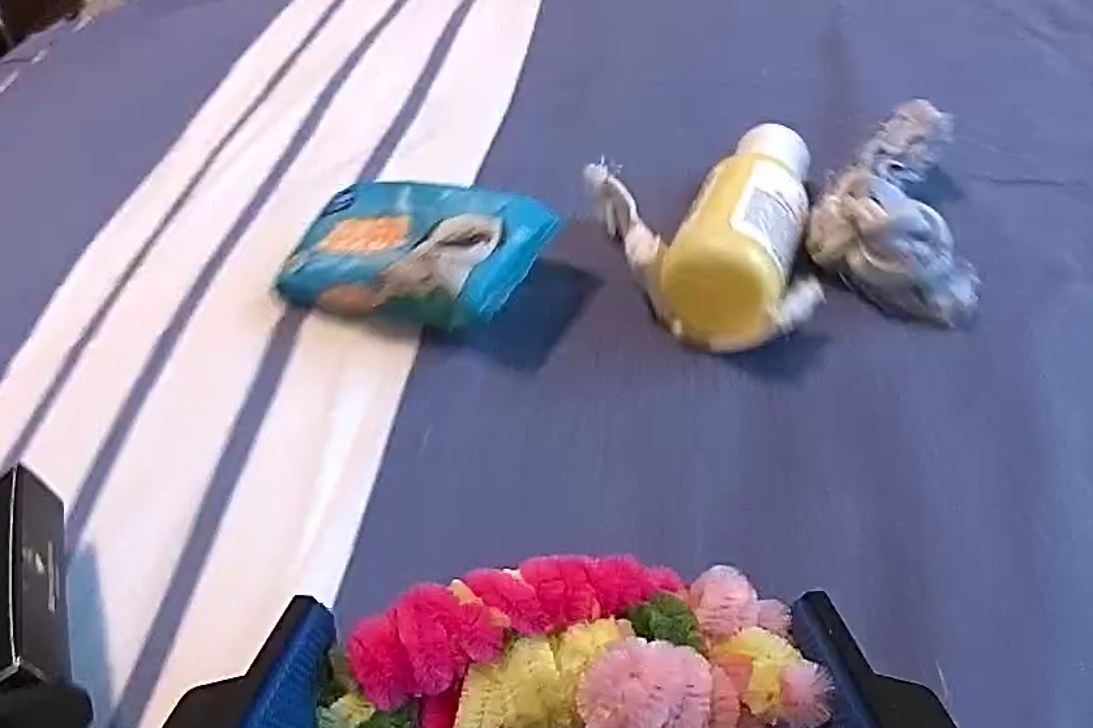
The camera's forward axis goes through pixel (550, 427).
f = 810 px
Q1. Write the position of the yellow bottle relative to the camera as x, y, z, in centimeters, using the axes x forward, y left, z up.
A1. (19.1, -4.2, 3.4)

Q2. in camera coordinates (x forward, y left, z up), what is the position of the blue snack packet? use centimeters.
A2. (21.7, 3.0, 4.3)

